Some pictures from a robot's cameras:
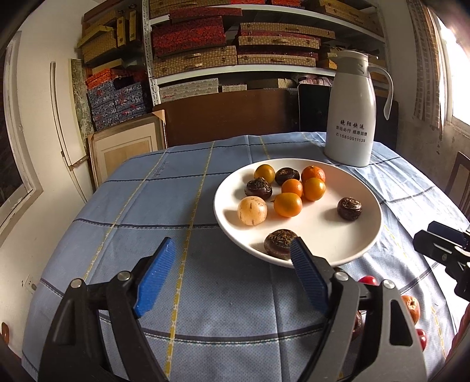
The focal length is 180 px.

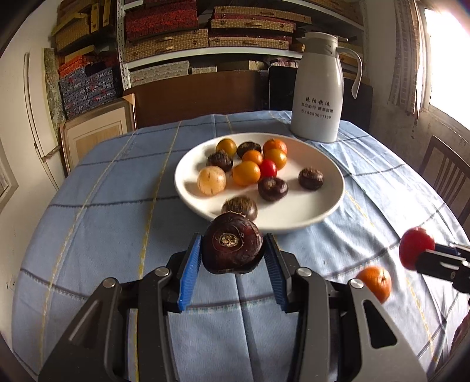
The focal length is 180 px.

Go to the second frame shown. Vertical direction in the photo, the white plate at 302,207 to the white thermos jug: up.
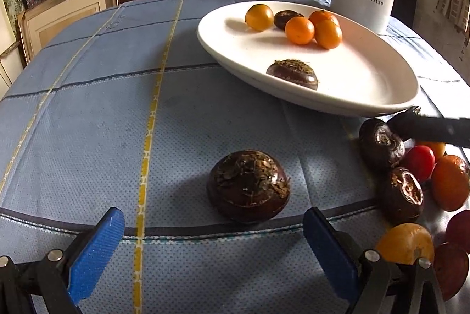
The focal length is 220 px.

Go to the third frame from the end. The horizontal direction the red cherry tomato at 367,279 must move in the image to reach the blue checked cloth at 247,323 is left.
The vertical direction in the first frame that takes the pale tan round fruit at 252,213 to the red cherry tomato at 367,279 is down.
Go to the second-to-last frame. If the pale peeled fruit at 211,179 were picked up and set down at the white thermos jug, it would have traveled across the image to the right.
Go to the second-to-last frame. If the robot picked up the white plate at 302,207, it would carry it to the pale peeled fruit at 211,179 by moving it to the left in the frame.
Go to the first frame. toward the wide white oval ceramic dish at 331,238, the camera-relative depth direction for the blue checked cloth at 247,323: farther
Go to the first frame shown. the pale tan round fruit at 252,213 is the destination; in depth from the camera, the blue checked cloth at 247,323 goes farther
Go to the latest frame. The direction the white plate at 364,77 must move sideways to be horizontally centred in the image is left.
